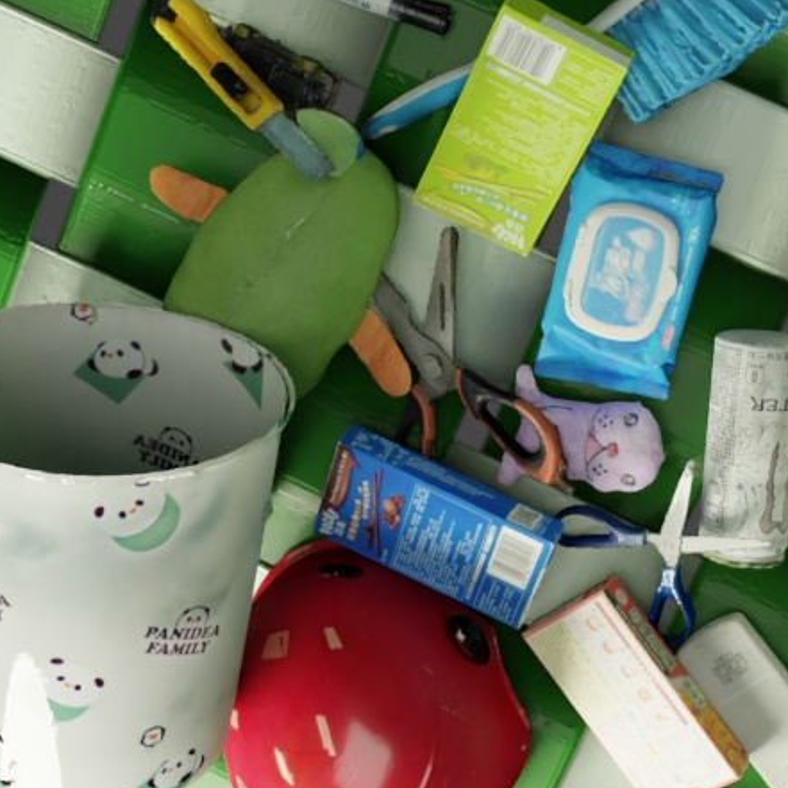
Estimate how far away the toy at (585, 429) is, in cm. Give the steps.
Opposite edges: (516, 431), (665, 455)
Physical span across the line of sight ~ 10.0 cm
Apparent span = sqrt((665 - 516)**2 + (455 - 431)**2) = 151 px
Focal length ~ 1640 px
Depth = focal length * physical span / apparent span = 1640 * 10.0 / 151 = 108.6 cm
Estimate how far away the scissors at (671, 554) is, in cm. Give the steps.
Opposite edges: (559, 512), (695, 631)
Physical span across the line of sight ~ 11.8 cm
Apparent span = sqrt((695 - 559)**2 + (631 - 512)**2) = 181 px
Depth = focal length * physical span / apparent span = 1640 * 11.8 / 181 = 106.9 cm
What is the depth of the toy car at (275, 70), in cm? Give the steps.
Opposite edges: (221, 33), (337, 94)
Physical span across the line of sight ~ 8.6 cm
Apparent span = sqrt((337 - 221)**2 + (94 - 33)**2) = 131 px
Depth = focal length * physical span / apparent span = 1640 * 8.6 / 131 = 107.7 cm
